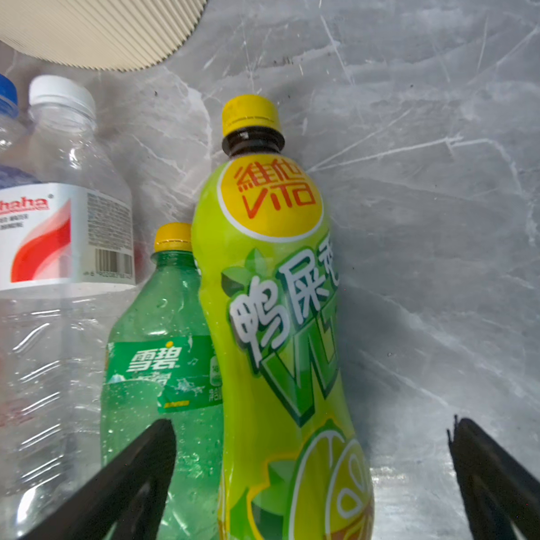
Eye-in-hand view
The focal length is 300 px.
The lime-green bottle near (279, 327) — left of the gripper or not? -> Yes
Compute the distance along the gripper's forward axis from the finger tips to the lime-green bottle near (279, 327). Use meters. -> 0.029 meters
